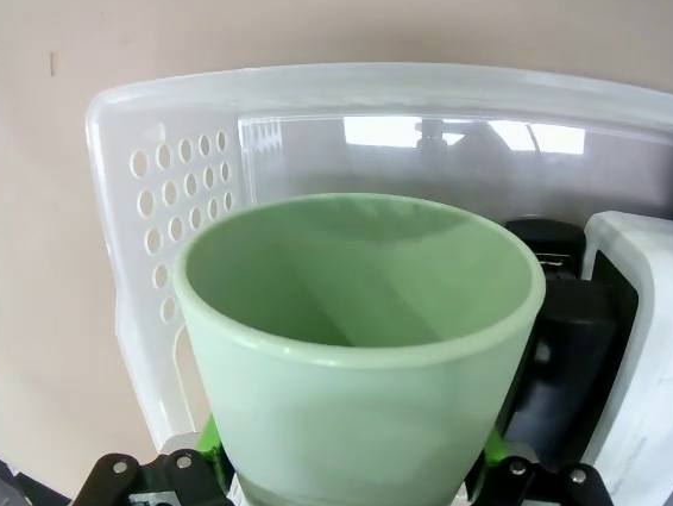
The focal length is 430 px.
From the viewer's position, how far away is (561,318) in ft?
0.362

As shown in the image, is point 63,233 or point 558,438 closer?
point 558,438

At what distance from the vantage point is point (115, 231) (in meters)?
0.113

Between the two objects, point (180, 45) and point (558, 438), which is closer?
point (558, 438)

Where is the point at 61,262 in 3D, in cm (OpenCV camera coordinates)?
(-16.4, 0.4, 22.1)

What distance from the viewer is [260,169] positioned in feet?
0.571

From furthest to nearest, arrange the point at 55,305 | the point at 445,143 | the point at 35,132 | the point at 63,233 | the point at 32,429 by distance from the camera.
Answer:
the point at 32,429 > the point at 55,305 > the point at 63,233 > the point at 35,132 > the point at 445,143

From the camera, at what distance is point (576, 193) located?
0.151 metres

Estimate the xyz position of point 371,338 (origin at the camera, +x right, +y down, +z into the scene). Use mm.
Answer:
(11, 27, 134)

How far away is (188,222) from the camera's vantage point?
0.146 metres

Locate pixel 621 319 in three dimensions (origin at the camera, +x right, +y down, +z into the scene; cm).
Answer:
(8.5, 1.9, 10.8)

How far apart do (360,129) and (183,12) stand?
9.2 cm

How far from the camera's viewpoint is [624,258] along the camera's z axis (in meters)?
0.113

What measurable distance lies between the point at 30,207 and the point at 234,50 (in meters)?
0.161

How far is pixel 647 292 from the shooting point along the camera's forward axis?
96mm

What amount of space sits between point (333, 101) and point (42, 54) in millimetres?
163

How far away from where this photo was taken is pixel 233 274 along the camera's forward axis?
108 millimetres

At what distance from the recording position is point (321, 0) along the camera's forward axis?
14.5 centimetres

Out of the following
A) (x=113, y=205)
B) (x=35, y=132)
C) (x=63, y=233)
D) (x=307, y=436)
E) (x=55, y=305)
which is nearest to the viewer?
(x=307, y=436)

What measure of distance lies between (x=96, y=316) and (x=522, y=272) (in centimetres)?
23.5

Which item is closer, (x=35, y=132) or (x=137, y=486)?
(x=137, y=486)

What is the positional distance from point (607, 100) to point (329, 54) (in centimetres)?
10.5

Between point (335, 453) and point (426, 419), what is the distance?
0.017m
